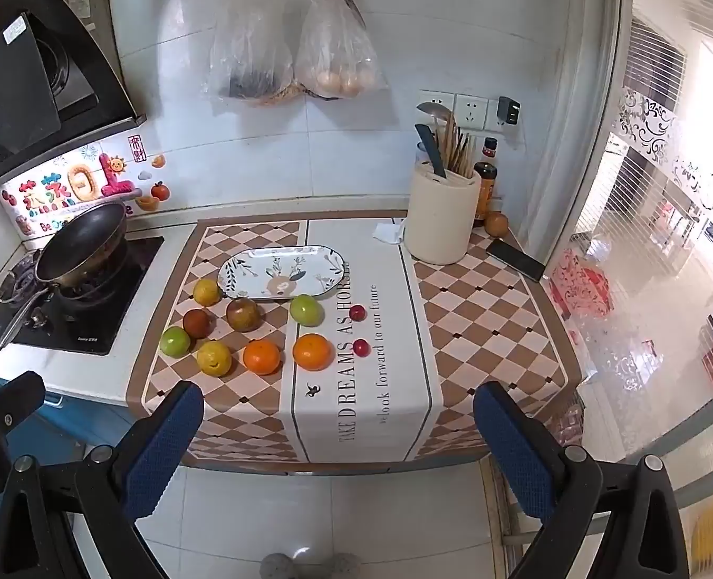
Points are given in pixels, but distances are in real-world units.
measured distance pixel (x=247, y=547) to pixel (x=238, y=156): 50.5 inches
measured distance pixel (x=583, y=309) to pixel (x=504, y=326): 13.2 inches
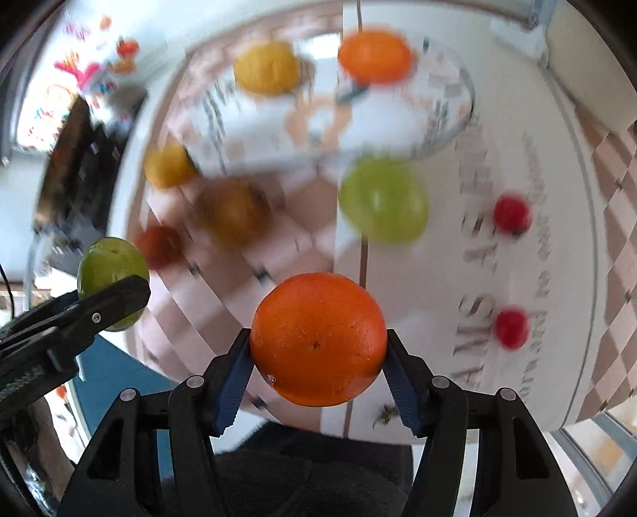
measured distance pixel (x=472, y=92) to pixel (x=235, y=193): 9.2 inches
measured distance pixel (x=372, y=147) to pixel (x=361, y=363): 6.1 inches
